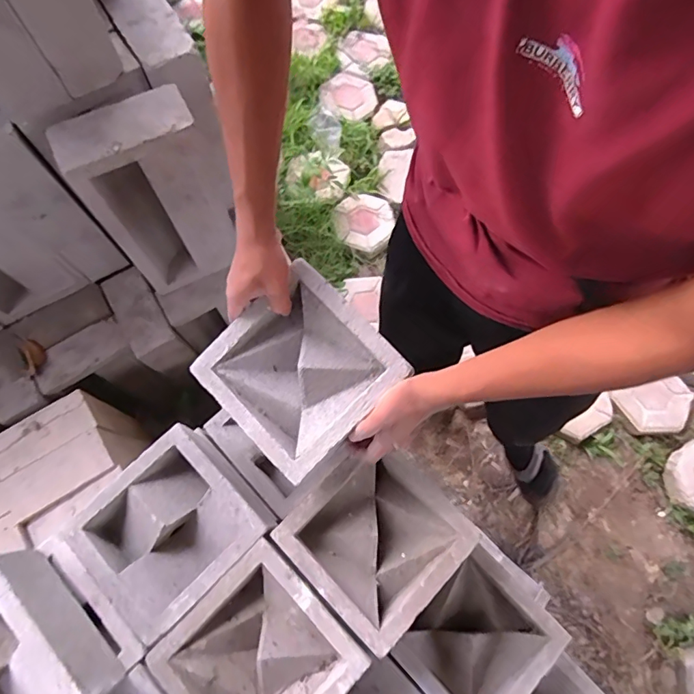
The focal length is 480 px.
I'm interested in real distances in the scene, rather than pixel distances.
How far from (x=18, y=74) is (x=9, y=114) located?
6.9cm

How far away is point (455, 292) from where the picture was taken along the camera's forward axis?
0.58 metres

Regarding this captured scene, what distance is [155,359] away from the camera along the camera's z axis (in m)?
1.07

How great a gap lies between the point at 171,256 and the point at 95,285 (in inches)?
7.55

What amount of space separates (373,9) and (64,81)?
145.8 centimetres

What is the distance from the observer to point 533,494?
49.15 inches

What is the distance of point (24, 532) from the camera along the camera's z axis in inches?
35.74

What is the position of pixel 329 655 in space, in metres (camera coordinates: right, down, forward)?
(-0.023, 0.400, 0.624)

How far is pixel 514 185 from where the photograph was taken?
0.31 m

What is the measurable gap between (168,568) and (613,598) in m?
1.17

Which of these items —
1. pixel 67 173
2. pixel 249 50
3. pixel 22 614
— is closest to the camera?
pixel 249 50

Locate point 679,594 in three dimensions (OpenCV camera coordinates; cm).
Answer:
(84.0, 62.4, 121.2)

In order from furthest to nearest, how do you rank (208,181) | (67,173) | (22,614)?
1. (208,181)
2. (67,173)
3. (22,614)

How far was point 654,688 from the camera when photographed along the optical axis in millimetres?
1173

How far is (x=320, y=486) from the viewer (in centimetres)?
64.8

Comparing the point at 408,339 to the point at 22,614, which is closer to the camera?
the point at 22,614

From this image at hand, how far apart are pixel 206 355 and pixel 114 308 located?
0.56 meters

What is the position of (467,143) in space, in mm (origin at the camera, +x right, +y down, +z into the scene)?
(76, -129, 305)

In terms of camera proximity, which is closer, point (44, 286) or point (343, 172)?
point (44, 286)

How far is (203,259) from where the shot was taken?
101.4 cm

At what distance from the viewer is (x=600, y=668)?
1.20 metres
